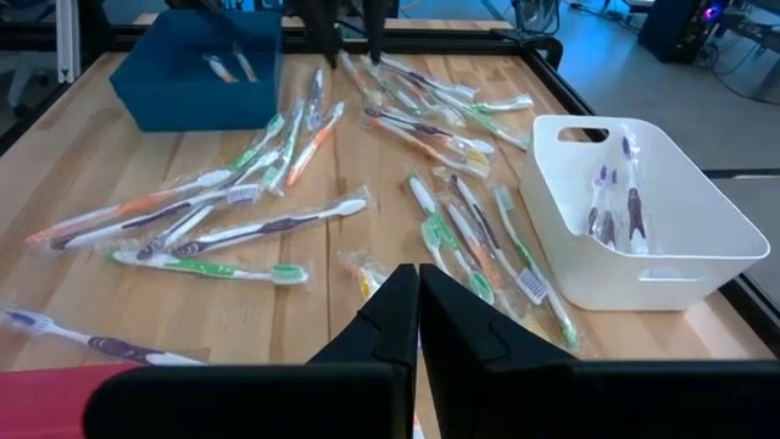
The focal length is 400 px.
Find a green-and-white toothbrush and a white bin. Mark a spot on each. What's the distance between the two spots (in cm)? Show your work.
Green-and-white toothbrush: pixel (285, 273), depth ≈ 33.8 cm
White bin: pixel (711, 239), depth ≈ 32.7 cm
Offset across the image ≈ 35.8 cm
Depth offset = 33.8 - 32.7 = 1.1 cm
Total distance = √(offset across the image² + depth offset²) = √(35.8² + 1.1²) = 35.8 cm
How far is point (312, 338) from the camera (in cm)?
30.5
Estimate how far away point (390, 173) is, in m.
0.455
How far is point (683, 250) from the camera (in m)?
0.351
